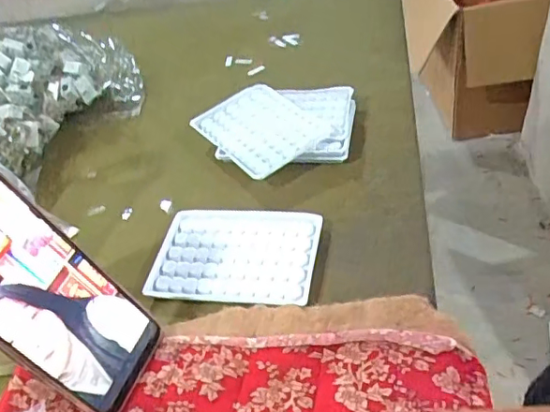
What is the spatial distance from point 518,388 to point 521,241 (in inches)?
17.30

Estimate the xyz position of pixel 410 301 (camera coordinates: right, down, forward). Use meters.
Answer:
(0.095, 0.067, 0.387)

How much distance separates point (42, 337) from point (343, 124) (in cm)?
33.9

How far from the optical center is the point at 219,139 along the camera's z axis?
0.567m

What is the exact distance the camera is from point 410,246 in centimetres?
45.0

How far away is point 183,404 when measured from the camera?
36.2 centimetres

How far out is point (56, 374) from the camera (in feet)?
1.107

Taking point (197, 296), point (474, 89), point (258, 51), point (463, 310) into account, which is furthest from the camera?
point (474, 89)

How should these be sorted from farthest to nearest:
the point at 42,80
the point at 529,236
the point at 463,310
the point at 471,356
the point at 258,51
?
the point at 529,236 → the point at 463,310 → the point at 258,51 → the point at 42,80 → the point at 471,356

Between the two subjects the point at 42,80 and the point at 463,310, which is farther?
the point at 463,310

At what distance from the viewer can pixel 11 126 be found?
0.577 metres

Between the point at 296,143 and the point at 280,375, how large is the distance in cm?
24.3

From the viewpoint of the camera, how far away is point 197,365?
0.378 metres

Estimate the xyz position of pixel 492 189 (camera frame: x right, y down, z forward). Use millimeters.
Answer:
(626, -47, 1595)

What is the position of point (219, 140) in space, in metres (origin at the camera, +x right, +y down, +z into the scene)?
(-0.057, -0.067, 0.567)

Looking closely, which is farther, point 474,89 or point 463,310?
point 474,89

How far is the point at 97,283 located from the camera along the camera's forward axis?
37.1cm

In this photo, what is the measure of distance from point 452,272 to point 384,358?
1.087m

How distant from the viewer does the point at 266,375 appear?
0.364 metres

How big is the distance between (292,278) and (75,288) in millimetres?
158

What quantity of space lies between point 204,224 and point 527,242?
120.0 cm

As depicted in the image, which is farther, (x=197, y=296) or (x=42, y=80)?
(x=42, y=80)

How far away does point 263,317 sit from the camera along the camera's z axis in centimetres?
39.3
